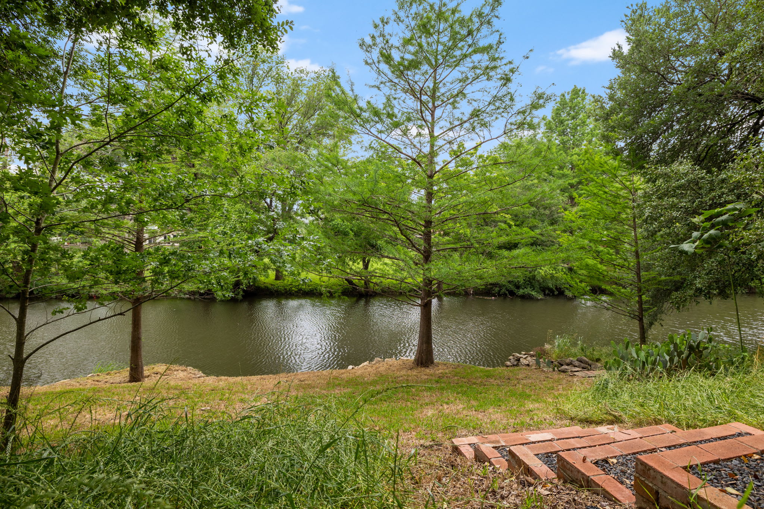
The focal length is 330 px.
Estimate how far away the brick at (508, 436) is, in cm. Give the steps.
Endpoints: (499, 437), (520, 435)
Actual size ≈ 18.2 cm
Size in pixels = sqrt((520 - 499)^2 + (437 - 435)^2) = 21 px
Distance from the camera = focal length * actual size / size in pixels = 330 * 18.2 / 21 = 286.0 cm
